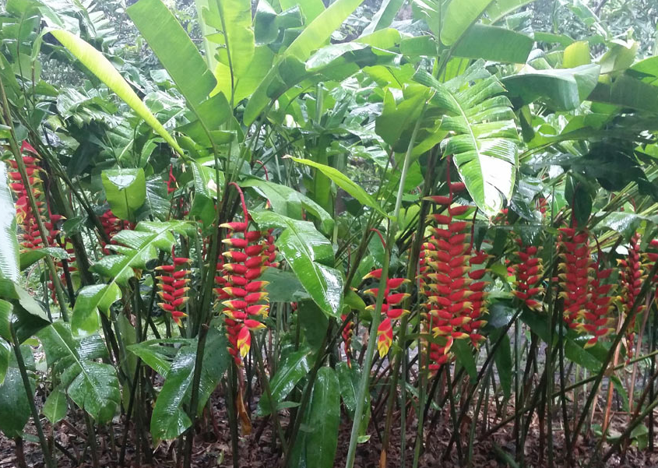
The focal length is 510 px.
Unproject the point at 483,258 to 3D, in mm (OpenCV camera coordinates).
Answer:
(294, 47, 959)

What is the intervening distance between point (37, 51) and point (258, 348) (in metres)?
0.96

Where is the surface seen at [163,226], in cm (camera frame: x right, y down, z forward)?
(-33, -2, 101)

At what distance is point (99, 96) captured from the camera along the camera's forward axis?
1432 mm

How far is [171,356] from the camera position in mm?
1276

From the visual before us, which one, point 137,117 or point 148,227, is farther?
point 137,117

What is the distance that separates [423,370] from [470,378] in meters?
0.46

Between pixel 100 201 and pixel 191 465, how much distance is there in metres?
0.93

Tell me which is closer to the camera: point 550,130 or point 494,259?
point 550,130

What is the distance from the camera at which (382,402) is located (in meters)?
1.75

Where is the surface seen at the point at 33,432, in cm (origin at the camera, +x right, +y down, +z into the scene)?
(-119, 80, 205)

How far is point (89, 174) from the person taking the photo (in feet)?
5.48

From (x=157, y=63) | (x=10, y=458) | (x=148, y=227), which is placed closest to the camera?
(x=148, y=227)

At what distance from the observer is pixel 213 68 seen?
1241mm

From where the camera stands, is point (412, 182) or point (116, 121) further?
point (116, 121)

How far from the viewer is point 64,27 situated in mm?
1350

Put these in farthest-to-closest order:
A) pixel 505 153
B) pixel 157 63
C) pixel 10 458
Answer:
1. pixel 157 63
2. pixel 10 458
3. pixel 505 153

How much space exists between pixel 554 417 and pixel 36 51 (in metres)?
2.27

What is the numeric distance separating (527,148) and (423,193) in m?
0.31

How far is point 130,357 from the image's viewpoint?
1565mm

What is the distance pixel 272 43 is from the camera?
1046 millimetres

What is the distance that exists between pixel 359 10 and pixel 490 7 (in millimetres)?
3983

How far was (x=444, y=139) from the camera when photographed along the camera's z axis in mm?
973
